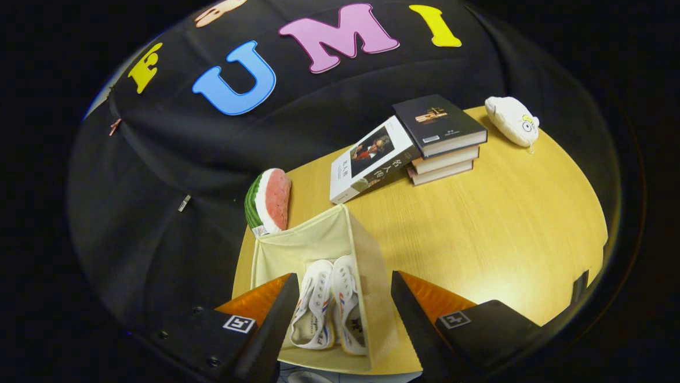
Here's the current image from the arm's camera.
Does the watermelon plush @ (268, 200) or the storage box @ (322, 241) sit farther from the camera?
the watermelon plush

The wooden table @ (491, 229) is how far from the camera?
28.2 cm

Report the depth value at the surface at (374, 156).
45.5 cm

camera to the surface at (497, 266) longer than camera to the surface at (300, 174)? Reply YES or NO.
NO

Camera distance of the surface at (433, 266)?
30.1 cm

